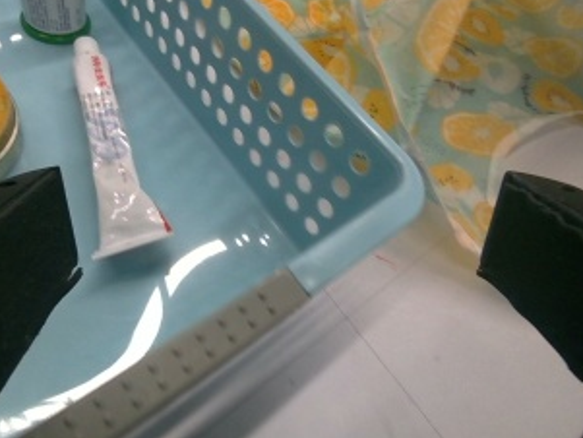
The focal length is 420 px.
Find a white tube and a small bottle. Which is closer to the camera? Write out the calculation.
White tube: pixel (134, 225), depth ≈ 18.3 cm
Small bottle: pixel (55, 18), depth ≈ 23.3 cm
Depths: 18.3 < 23.3
Closer: white tube
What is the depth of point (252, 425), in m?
0.169
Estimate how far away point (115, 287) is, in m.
0.183
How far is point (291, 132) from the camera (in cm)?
18.0
